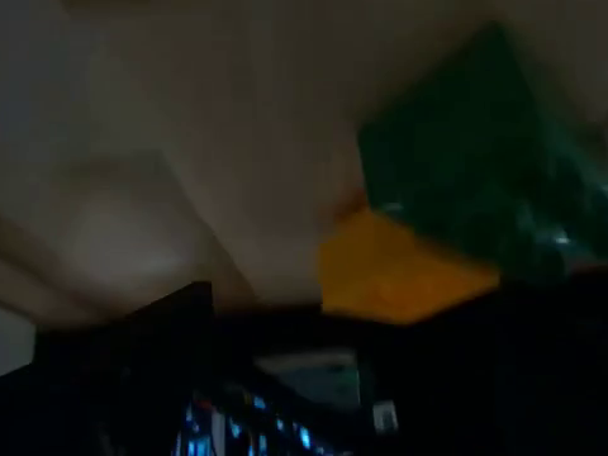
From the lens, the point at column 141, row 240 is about 118 mm away.
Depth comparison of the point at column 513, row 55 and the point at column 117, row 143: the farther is the point at column 117, row 143.
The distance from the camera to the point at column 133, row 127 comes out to 81 mm.
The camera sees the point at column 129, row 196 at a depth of 101 mm.
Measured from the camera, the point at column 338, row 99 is 78 mm away.
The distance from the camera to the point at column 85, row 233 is 113 mm.
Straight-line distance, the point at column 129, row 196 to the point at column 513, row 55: 86 mm.
